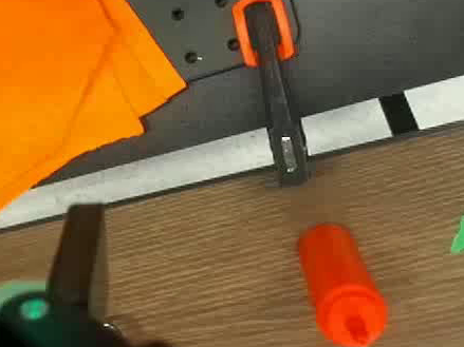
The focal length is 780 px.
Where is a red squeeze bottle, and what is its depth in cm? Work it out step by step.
Location: (342, 291)
Endpoints: (311, 301), (368, 273)
Apparent size = sqrt((368 - 311)^2 + (301 - 273)^2) = 64 px
Real size ≈ 3.3 cm
Depth = focal length * real size / apparent size = 780 * 3.3 / 64 = 40.2 cm
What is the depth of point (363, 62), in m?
0.441
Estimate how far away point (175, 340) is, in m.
0.494
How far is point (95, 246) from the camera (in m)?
0.138
